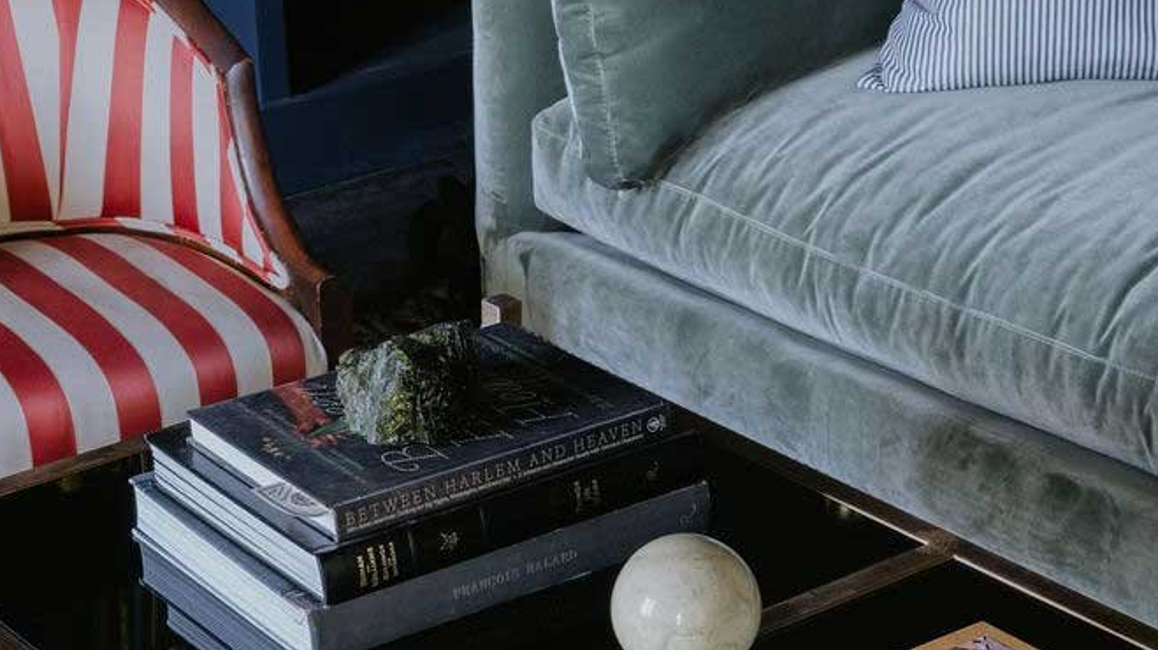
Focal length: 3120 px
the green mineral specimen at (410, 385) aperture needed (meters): 0.088
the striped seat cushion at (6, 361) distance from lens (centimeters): 255.1
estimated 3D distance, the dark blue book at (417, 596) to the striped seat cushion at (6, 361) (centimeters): 77.0
